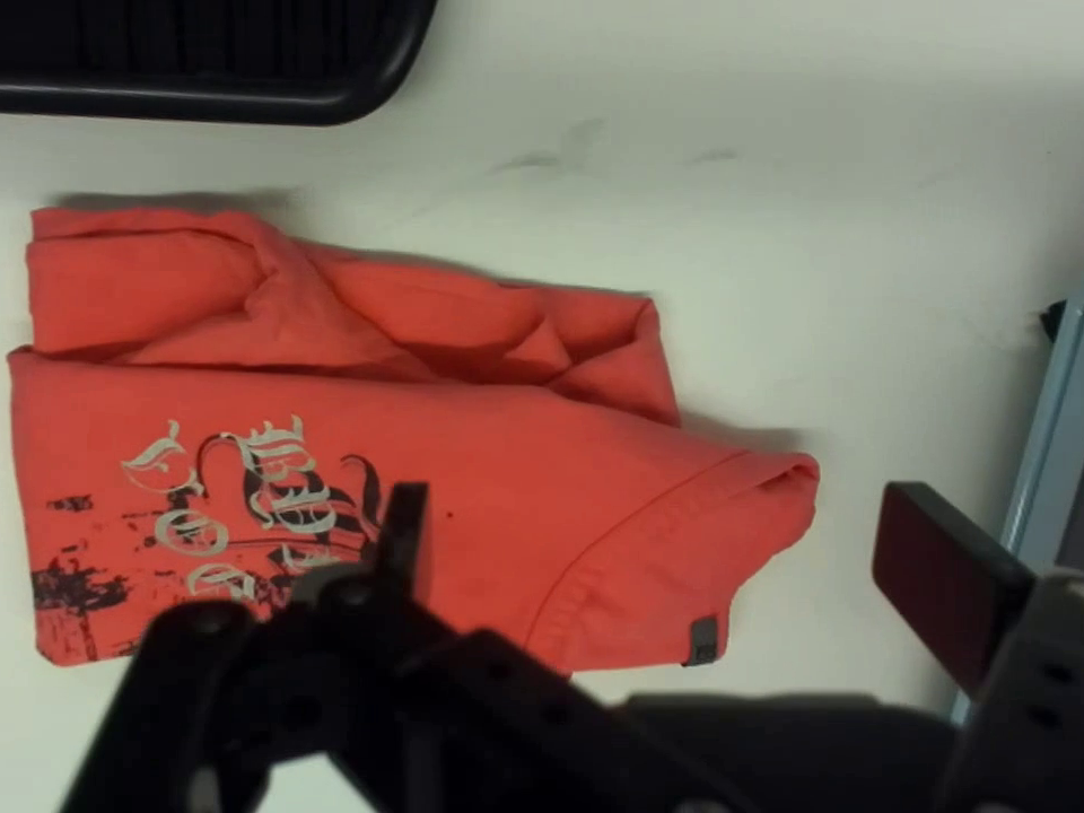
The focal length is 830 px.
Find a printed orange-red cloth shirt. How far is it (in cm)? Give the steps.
Position in the image: (261, 374)
Edge pixels: (14, 435), (720, 444)
Size in pixels = √((720 - 14)² + (444 - 435)²) = 706 px
Physical size ≈ 26.7 cm
Distance from the camera = focal length × physical size / size in pixels = 830 × 26.7 / 706 = 31.4 cm
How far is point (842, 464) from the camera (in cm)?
34.7
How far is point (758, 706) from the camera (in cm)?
9.6
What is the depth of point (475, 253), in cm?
32.2
